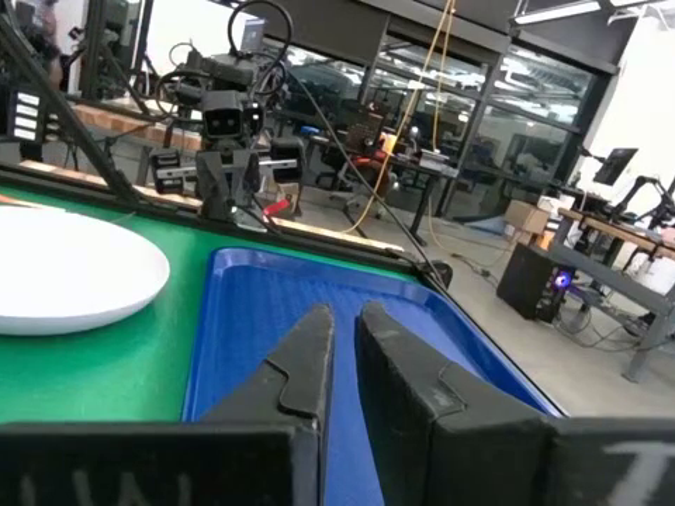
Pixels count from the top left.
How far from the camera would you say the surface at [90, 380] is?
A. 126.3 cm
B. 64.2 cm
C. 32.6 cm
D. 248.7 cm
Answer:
C
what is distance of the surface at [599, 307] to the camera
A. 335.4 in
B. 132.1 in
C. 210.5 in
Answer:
B
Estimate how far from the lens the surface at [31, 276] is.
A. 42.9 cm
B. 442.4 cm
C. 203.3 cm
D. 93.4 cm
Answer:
A
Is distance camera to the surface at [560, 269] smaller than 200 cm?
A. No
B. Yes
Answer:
A
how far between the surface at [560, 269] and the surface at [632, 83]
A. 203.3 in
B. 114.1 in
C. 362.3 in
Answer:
B
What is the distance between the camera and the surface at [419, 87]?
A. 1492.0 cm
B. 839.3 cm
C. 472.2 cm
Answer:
C
